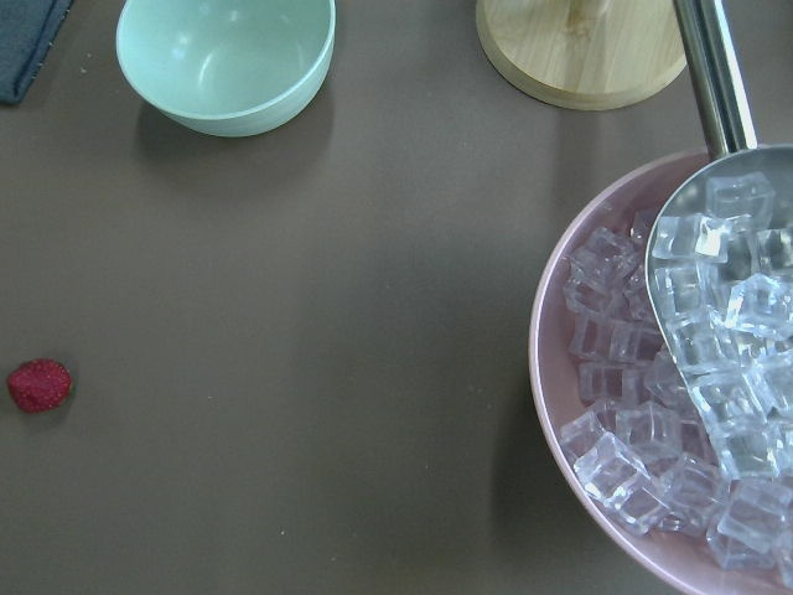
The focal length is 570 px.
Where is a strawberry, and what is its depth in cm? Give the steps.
Pixel: (40, 384)
Edges: (32, 361), (48, 408)
Size in pixels = √((48 - 32)² + (408 - 361)²) = 50 px
Physical size ≈ 2.8 cm
Distance from the camera = focal length · physical size / size in pixels = 570 · 2.8 / 50 = 31.9 cm
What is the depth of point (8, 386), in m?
0.320
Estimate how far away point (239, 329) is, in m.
0.352
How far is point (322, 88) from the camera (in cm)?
39.7
